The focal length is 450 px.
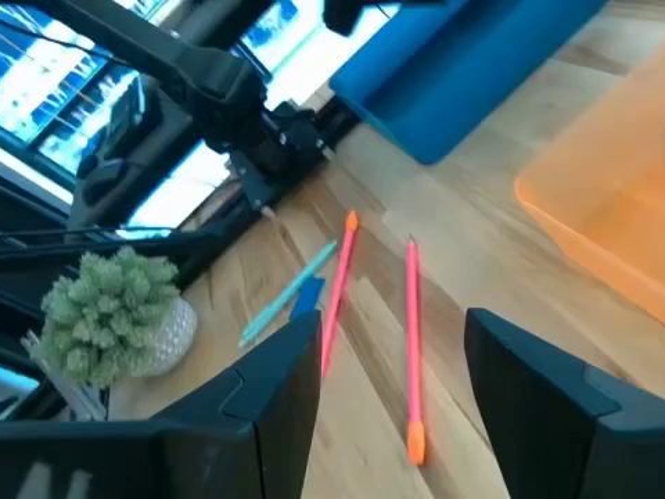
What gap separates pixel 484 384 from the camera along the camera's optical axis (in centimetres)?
9.2

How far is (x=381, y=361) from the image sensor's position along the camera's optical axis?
13.62 inches

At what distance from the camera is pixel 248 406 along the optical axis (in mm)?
62

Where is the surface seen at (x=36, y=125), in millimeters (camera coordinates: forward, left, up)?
(2912, 1862, 782)

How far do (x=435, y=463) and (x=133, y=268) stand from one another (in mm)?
359

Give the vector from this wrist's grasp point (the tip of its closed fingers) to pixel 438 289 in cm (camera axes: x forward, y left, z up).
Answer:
(24.3, -6.8, -1.2)

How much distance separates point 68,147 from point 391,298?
3.27 m

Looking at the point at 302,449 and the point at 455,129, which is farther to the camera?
the point at 455,129

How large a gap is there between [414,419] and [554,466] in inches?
9.45

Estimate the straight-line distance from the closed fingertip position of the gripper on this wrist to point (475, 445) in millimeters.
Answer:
200

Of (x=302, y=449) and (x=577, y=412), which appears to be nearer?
(x=577, y=412)

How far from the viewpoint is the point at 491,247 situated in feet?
1.12

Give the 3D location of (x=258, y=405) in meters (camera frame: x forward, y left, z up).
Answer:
(0.062, 0.010, -0.021)

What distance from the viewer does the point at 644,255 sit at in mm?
264

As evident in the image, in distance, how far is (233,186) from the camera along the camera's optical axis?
713 millimetres

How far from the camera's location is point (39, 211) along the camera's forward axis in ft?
9.11

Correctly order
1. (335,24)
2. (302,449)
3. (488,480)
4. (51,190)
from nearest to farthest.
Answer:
(302,449)
(488,480)
(335,24)
(51,190)

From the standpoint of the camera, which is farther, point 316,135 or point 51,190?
point 51,190

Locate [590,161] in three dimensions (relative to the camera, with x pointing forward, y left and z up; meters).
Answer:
(0.282, -0.169, 0.057)

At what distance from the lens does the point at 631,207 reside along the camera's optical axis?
287 millimetres

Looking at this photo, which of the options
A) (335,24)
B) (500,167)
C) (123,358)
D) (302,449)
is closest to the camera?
(302,449)

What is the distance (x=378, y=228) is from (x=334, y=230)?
6.1 cm

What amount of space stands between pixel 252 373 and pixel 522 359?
46mm

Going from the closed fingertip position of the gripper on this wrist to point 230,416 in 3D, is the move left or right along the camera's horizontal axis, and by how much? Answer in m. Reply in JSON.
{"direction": "left", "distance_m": 0.030}

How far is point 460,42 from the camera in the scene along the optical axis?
1.735 ft

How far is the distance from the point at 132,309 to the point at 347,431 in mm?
261

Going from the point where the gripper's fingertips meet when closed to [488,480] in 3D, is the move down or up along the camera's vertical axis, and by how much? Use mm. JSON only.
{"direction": "down", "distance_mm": 114}
